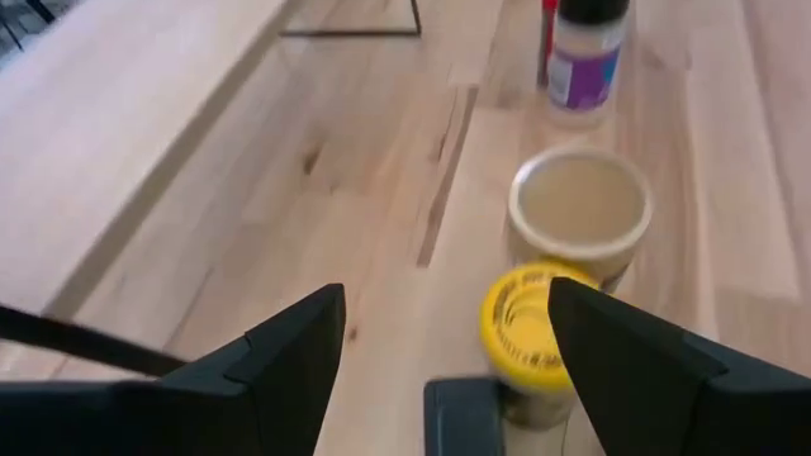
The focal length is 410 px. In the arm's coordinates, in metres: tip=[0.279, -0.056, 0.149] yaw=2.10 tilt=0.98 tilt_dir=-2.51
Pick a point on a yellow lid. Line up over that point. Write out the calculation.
Yellow lid: pixel (532, 332)
Where the gripper would land: (460, 382)
Gap right in the image ≈ 0.028 m
Gap up in the image ≈ 0.009 m
Image right, in the arm's axes = (cos(yaw), sin(yaw)) = (cos(2.10), sin(2.10)) = (-0.505, 0.863)
Image up, in the arm's axes = (-sin(yaw), cos(yaw)) = (-0.863, -0.505)
Move = gap right × image right + gap up × image up = 0.028 × (-0.505, 0.863) + 0.009 × (-0.863, -0.505) = (-0.022, 0.020) m
Goal = tip + move = (0.279, -0.056) + (-0.022, 0.020) = (0.257, -0.036) m
Distance to move = √((-0.022)² + 0.020²) = 0.030 m
Lined up before the move (within 0.02 m)? 0.030 ≥ 0.02, so no
